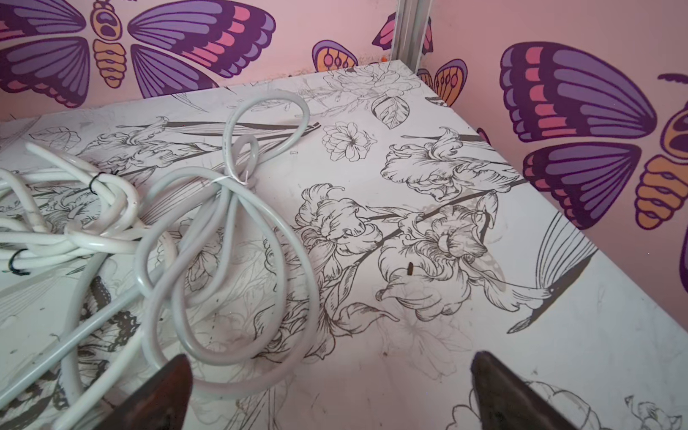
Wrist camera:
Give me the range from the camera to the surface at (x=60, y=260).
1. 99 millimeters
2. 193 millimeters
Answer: 2
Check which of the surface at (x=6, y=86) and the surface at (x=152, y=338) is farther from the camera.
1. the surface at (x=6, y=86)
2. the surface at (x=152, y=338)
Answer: 1
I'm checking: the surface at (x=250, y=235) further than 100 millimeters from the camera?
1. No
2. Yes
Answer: 2
